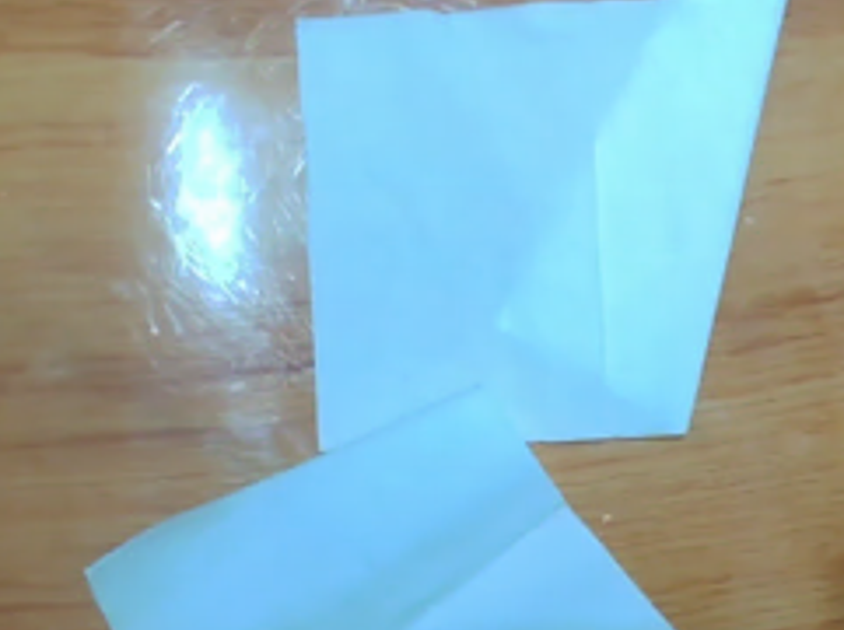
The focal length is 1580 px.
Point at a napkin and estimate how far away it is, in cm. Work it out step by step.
Pixel: (534, 131)
Edges: (541, 4), (566, 437)
Size in pixels = √((566 − 541)² + (437 − 4)²) = 434 px
Actual size ≈ 11.6 cm
Distance from the camera = focal length × actual size / size in pixels = 1580 × 11.6 / 434 = 42.2 cm
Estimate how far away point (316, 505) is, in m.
0.425
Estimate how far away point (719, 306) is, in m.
0.425
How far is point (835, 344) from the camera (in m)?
0.425
